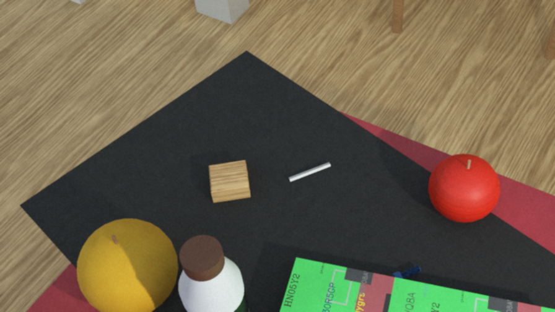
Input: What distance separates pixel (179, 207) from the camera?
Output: approximately 67 centimeters
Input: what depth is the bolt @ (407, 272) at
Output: approximately 60 centimeters
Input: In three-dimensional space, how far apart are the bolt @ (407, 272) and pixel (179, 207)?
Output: approximately 23 centimeters
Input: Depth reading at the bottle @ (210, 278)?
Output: approximately 47 centimeters
